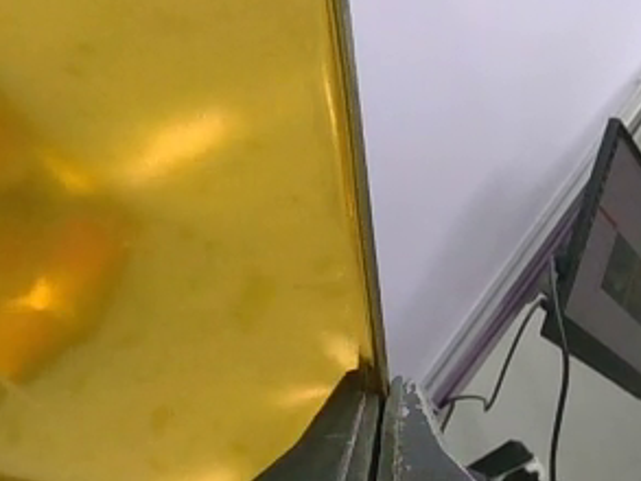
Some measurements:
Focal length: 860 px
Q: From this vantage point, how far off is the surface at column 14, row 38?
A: 6.4 inches.
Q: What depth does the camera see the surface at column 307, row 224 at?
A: 5.8 inches.
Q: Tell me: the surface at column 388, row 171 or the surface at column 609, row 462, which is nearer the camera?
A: The surface at column 388, row 171.
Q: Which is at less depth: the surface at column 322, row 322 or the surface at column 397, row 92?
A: The surface at column 322, row 322.
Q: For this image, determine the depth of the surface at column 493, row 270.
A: 34.2 inches.
